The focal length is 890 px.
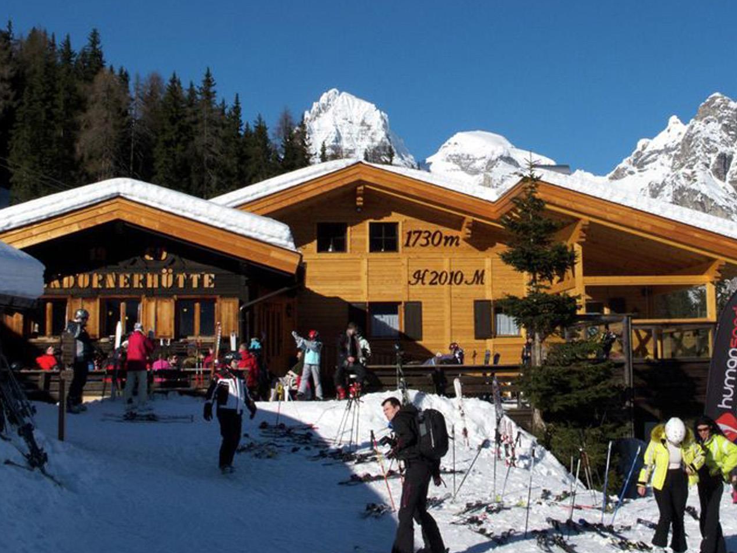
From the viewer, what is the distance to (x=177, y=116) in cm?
6467

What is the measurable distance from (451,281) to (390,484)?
1270cm

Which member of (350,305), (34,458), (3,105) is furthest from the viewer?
(3,105)

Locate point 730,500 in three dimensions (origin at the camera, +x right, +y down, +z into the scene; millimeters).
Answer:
(6104, 3772, 14960)

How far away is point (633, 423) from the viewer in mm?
18175

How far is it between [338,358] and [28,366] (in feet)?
21.9

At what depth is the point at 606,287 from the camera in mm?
25312

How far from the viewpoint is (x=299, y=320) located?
78.8ft

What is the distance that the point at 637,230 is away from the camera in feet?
72.0

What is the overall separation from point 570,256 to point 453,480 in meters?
6.57

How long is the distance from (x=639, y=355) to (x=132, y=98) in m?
57.2

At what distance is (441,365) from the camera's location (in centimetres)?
1825

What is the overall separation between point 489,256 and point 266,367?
732cm

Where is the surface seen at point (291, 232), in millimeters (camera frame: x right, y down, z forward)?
(-1950, -1118, 22744)

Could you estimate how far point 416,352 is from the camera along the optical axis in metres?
23.6

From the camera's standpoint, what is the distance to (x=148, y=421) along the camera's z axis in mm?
15267

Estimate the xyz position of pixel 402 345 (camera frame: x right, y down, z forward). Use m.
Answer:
(0.89, 1.83, 23.59)

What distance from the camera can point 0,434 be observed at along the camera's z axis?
10.2 meters

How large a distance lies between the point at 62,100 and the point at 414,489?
5751cm

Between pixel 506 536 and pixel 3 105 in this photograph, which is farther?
pixel 3 105

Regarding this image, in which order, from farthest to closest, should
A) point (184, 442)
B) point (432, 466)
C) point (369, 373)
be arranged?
1. point (369, 373)
2. point (184, 442)
3. point (432, 466)

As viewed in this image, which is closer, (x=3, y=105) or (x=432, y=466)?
(x=432, y=466)
